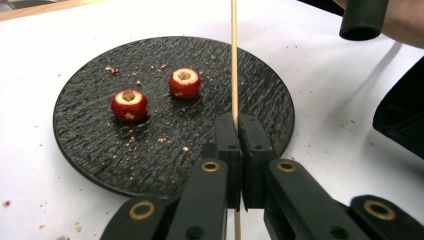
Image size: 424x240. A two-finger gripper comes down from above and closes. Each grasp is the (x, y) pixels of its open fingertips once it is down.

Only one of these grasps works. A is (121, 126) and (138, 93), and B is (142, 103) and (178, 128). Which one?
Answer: A

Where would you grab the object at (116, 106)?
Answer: [[98, 102], [163, 112]]

